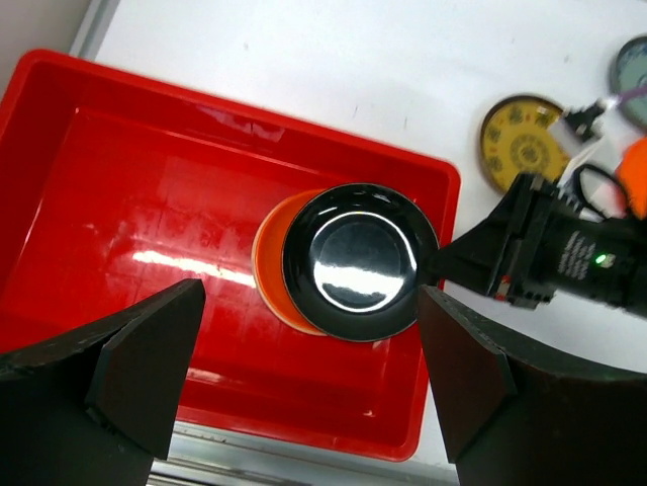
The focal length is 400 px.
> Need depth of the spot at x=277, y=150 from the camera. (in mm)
434 millimeters
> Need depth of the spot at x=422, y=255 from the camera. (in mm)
392 millimeters
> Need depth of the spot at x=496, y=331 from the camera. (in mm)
95 millimeters
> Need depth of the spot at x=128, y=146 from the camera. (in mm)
432 millimeters
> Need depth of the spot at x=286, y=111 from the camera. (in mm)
471 millimeters
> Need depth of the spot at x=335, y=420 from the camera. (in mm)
394 millimeters
